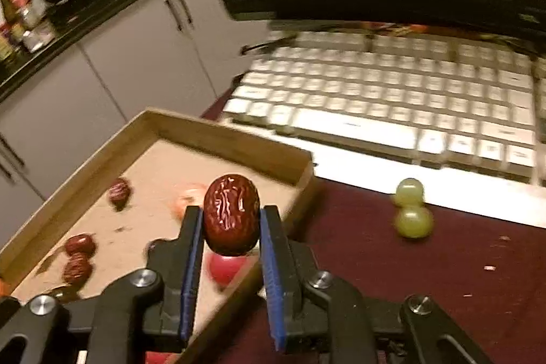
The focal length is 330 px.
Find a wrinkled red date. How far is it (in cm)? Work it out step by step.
Position in the image: (231, 207)
Edges: (204, 214), (259, 214)
Size in the image = 259 - 204 = 55 px
Real size ≈ 1.9 cm
Distance from the camera = focal length × real size / size in the image = 330 × 1.9 / 55 = 11.4 cm
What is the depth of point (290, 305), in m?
0.070
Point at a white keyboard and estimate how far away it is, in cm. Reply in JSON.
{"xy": [469, 120], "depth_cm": 20.2}
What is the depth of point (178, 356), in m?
0.150
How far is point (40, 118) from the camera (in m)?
0.855
